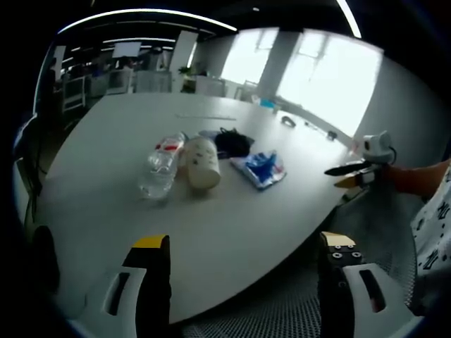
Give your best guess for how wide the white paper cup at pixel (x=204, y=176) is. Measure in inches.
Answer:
2.2
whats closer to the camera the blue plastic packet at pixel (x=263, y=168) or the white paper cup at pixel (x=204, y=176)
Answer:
white paper cup
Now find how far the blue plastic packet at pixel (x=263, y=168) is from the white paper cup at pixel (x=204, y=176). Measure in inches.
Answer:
6.4
